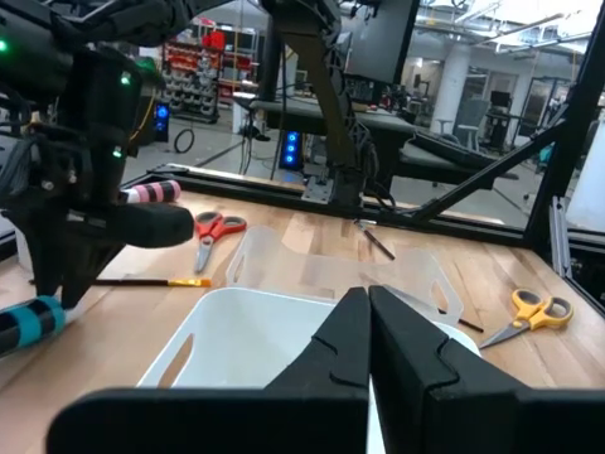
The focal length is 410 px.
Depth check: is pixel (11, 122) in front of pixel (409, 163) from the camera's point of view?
yes
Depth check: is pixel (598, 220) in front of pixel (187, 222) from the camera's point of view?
no
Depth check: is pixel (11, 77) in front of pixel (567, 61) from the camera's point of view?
yes
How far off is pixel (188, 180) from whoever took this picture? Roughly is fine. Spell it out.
seventy-nine centimetres
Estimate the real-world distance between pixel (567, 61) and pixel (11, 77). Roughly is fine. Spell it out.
four hundred sixty centimetres
